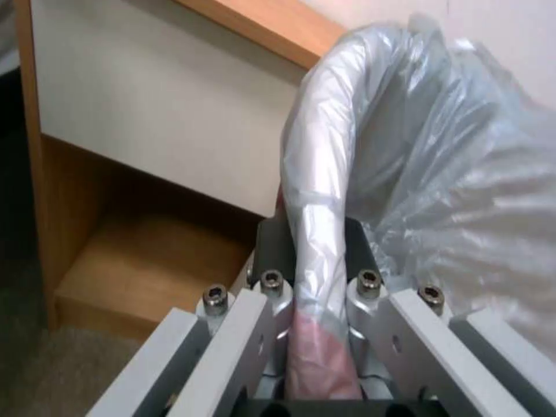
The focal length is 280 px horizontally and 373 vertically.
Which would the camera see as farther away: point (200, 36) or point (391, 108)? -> Point (200, 36)
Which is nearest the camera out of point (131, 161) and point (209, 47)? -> Point (209, 47)
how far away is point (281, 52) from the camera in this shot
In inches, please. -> 9.9 inches
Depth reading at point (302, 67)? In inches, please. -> 10.5 inches
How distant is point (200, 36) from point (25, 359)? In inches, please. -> 17.5 inches
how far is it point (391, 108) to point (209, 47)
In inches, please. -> 7.1 inches
